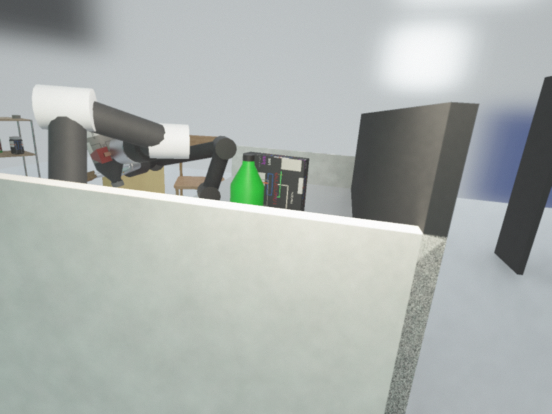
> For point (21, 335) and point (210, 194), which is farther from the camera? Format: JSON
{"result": "point (210, 194)"}
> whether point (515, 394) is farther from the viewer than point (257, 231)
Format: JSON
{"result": true}
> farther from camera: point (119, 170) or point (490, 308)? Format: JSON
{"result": "point (490, 308)"}
